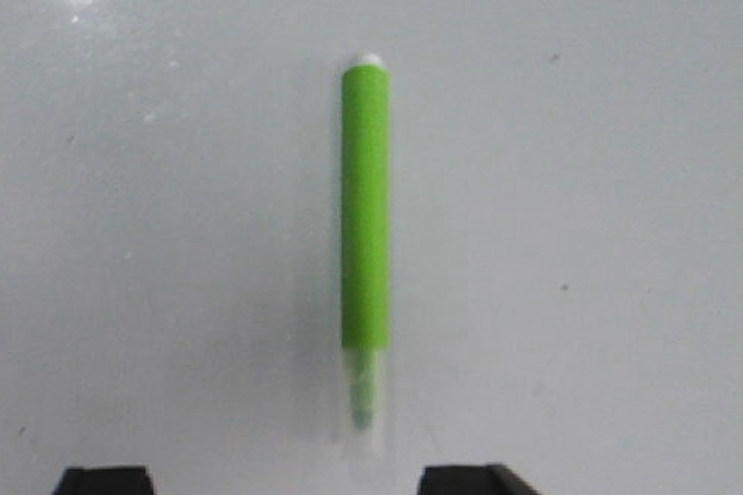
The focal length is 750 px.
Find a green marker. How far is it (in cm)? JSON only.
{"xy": [365, 228], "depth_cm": 25.8}
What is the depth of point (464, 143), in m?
0.264
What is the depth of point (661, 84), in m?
0.266
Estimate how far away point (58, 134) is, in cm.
26.4
